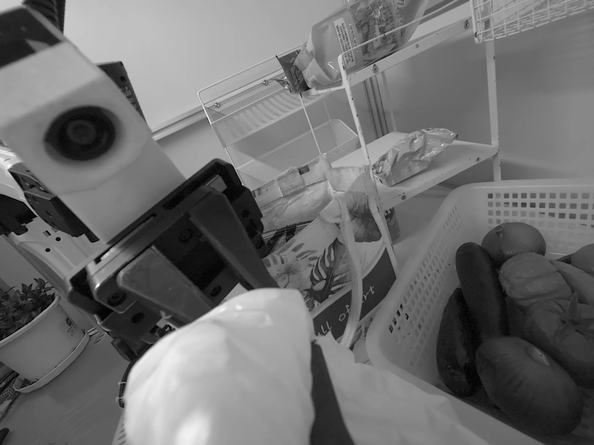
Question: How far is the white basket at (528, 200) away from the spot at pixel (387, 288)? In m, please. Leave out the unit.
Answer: 0.261

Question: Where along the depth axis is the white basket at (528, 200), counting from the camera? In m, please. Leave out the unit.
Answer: 0.372

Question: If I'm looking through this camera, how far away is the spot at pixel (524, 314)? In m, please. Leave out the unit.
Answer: 0.291

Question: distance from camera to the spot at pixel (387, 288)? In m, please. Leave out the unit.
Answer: 0.331

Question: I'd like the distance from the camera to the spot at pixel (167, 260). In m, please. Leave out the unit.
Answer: 0.120

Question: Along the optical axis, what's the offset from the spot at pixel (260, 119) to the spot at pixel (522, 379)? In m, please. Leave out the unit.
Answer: -0.388

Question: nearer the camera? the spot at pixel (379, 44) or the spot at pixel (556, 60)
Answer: spot at pixel (379, 44)

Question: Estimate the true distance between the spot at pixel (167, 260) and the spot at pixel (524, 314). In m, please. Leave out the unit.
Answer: 0.380

